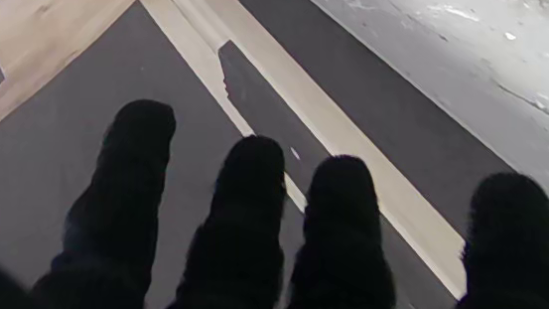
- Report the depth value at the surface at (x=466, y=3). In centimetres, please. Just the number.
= 35.8
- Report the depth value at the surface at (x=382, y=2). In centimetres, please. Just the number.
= 46.5
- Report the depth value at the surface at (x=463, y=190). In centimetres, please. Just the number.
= 54.6
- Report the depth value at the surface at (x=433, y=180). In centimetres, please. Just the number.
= 55.5
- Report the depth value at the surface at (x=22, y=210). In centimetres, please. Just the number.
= 64.9
